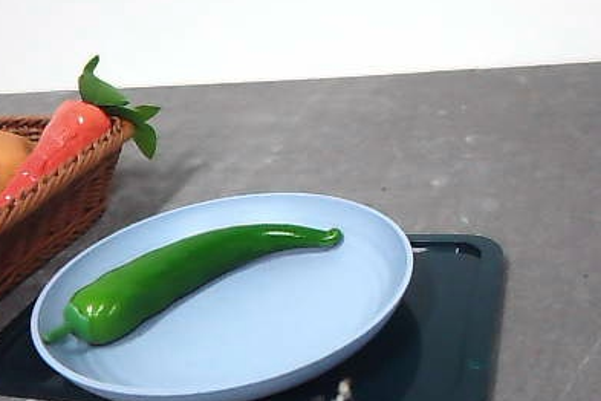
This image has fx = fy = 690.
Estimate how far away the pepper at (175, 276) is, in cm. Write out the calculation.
True size: about 15.0 cm
Edges: (48, 332), (295, 225)
Apparent size = sqrt((295 - 48)^2 + (332 - 225)^2) = 269 px
Distance from the camera = focal length * true size / apparent size = 690 * 15.0 / 269 = 38.5 cm
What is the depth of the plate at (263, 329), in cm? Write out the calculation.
True size: about 18.9 cm
Edges: (34, 339), (412, 264)
Apparent size = sqrt((412 - 34)^2 + (339 - 264)^2) = 385 px
Distance from the camera = focal length * true size / apparent size = 690 * 18.9 / 385 = 33.9 cm
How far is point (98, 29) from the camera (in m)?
0.76
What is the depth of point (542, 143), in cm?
52.6
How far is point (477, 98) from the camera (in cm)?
62.3
